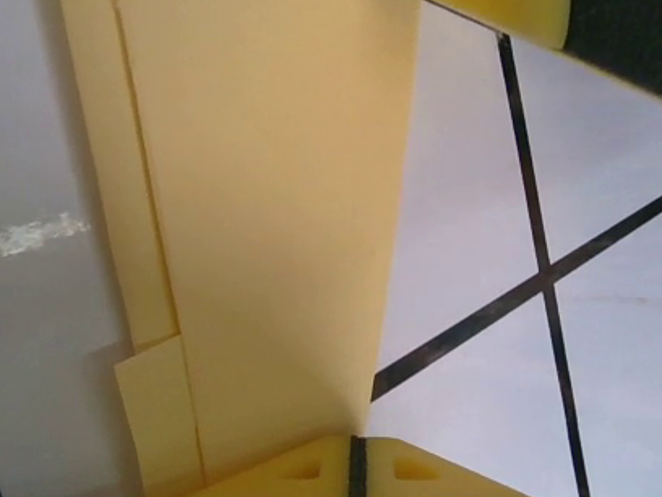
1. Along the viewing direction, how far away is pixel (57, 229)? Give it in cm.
7.2 centimeters
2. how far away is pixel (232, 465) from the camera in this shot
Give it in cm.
8.6 centimeters
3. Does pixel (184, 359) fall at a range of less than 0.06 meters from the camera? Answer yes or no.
no
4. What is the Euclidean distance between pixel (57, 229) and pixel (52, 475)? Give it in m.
0.027 meters
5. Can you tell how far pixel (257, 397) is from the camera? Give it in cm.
8.8 centimeters
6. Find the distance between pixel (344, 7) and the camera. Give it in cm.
9.3 centimeters
